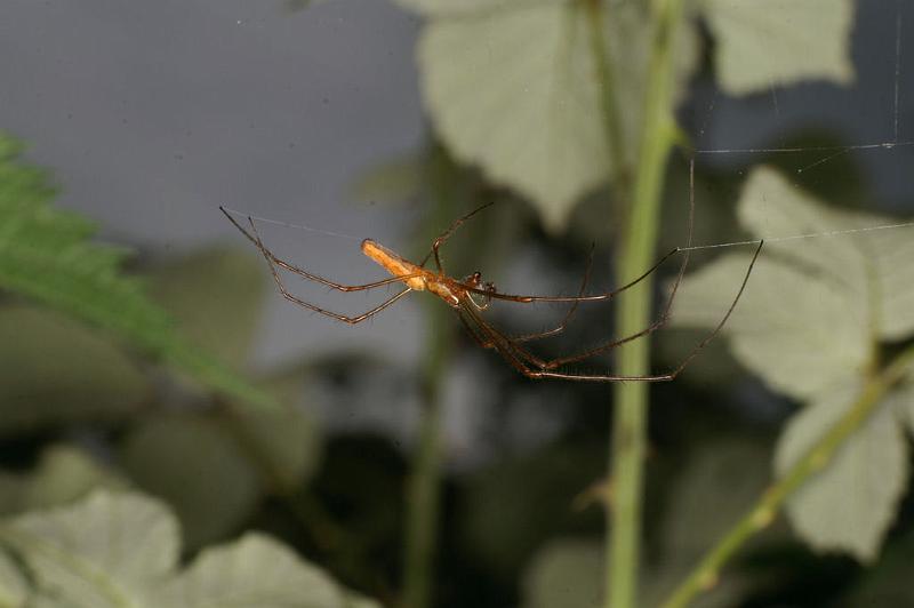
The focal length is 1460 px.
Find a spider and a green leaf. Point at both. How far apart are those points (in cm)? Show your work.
Spider: pixel (484, 293), depth ≈ 17.7 cm
Green leaf: pixel (778, 322), depth ≈ 17.1 cm
Gap in the image plane ≈ 3.4 cm
Depth gap = 17.7 - 17.1 = 0.6 cm
Total distance = √(gap in the image plane² + depth gap²) = √(3.4² + 0.6²) = 3.5 cm
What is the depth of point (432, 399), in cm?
22.5
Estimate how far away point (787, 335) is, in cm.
17.1
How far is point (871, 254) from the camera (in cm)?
16.5
